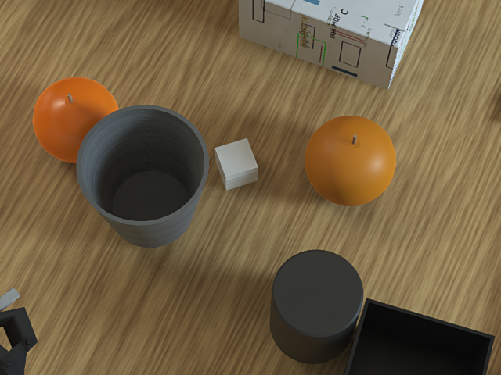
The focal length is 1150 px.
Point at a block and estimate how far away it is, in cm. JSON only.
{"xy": [236, 164], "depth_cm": 80.9}
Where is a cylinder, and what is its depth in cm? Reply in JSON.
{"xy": [315, 305], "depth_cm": 72.1}
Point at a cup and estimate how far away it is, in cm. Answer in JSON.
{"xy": [144, 173], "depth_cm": 82.8}
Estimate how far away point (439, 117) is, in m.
0.852
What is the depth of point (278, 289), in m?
0.725
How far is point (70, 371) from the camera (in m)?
0.775
